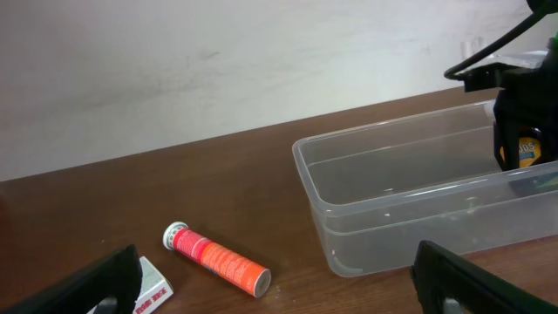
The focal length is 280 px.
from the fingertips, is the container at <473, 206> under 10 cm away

no

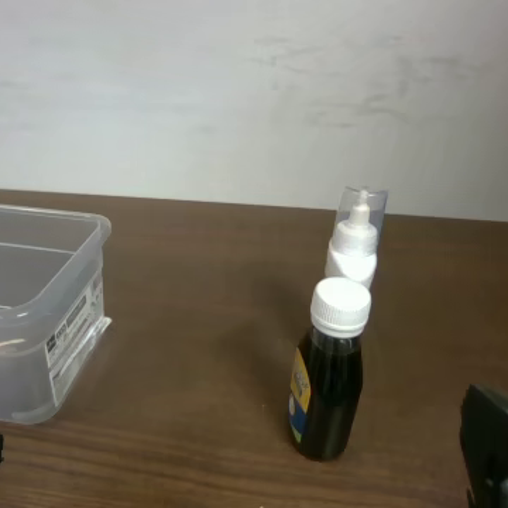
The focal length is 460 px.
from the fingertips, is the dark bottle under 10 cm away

no

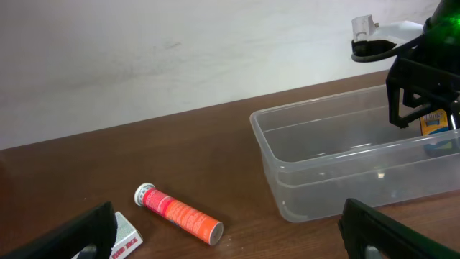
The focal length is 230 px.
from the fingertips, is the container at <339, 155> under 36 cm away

yes

